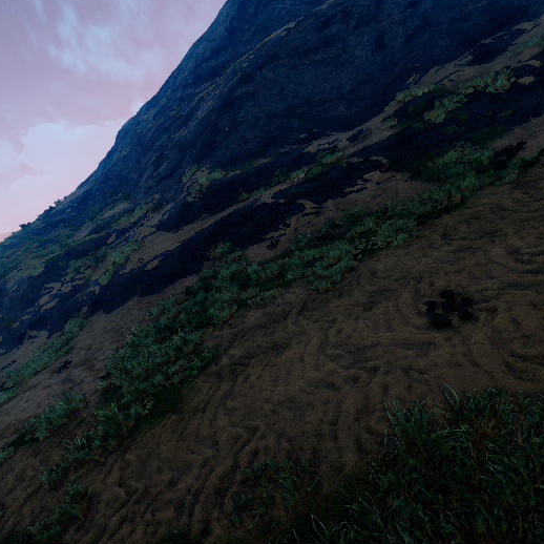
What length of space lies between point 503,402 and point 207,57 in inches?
1454

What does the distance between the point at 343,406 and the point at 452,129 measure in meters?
11.2

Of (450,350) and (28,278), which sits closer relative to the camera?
(450,350)

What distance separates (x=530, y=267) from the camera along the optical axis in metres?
3.91

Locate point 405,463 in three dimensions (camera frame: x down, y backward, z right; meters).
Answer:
(1.38, -2.47, 0.96)

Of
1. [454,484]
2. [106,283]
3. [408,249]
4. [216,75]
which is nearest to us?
[454,484]

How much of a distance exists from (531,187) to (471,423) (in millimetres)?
5531

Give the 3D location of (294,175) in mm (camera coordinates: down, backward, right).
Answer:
(-3642, -12571, 838)

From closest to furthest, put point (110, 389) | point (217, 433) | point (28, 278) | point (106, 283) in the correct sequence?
1. point (217, 433)
2. point (110, 389)
3. point (106, 283)
4. point (28, 278)

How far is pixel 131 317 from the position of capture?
1117 cm

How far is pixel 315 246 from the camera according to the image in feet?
29.3

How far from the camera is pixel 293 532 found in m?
2.38

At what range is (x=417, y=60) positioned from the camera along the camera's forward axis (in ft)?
54.6

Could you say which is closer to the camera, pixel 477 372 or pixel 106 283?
pixel 477 372

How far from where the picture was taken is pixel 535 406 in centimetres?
243

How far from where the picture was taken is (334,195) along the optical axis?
11181 millimetres

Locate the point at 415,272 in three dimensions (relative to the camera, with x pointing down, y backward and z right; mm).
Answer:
(0, -5164, 2192)

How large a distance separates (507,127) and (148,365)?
473 inches

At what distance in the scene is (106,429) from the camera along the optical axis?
4676 millimetres

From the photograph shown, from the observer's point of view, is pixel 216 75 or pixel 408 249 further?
pixel 216 75

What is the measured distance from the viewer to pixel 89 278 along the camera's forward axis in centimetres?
1574

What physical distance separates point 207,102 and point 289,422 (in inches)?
888

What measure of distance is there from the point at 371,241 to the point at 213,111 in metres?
16.3
